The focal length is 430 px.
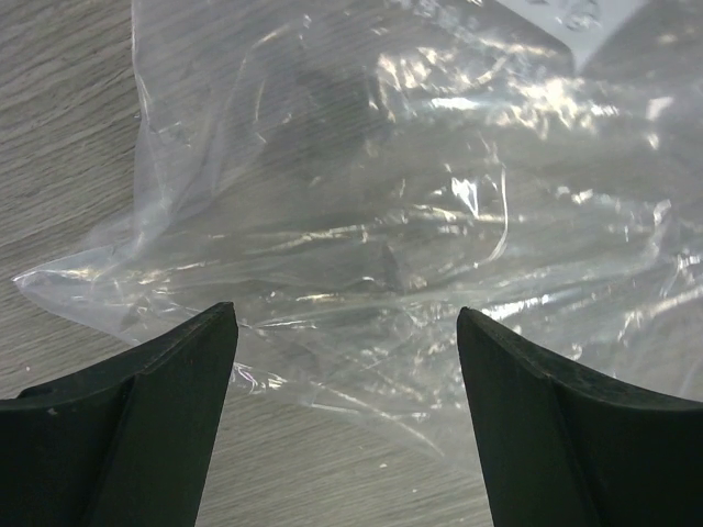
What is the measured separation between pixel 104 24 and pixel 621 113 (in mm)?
196

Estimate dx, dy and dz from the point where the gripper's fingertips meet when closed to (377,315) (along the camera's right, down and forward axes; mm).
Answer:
(13, 5, 40)

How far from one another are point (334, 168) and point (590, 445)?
5.15 inches

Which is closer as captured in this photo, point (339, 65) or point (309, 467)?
point (339, 65)

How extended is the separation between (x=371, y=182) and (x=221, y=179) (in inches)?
2.36

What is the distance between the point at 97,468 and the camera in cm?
6.7

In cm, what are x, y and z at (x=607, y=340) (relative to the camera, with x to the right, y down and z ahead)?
(11.7, 3.5, 19.5)

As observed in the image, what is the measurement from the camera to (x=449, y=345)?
0.194 meters

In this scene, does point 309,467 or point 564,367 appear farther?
point 309,467

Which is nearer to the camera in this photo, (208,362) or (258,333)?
(208,362)

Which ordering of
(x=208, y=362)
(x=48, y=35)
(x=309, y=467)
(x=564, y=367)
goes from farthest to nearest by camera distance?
(x=309, y=467), (x=48, y=35), (x=208, y=362), (x=564, y=367)

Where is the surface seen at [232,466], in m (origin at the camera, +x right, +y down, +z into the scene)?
(-0.059, 0.100, 0.213)

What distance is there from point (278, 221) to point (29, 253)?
10.6cm

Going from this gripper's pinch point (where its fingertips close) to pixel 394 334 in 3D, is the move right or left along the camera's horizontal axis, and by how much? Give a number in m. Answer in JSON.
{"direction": "right", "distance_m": 0.021}

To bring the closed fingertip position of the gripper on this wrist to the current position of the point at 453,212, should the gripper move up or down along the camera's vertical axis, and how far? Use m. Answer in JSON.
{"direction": "up", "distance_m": 0.039}

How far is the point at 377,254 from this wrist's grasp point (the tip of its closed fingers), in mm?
40

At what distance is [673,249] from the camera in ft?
0.598

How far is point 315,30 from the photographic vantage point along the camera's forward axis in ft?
0.509

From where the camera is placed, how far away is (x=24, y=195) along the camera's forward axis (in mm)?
171

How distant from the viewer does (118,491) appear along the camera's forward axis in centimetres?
7.3

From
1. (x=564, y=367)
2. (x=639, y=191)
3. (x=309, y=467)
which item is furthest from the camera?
(x=309, y=467)

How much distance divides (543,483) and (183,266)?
0.152 m

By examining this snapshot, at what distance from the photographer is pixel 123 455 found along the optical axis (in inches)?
2.95

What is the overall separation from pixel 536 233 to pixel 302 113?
107 millimetres

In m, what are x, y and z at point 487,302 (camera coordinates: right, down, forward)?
(0.059, 0.016, 0.189)

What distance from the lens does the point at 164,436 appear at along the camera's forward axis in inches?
3.59

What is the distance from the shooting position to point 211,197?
173 mm
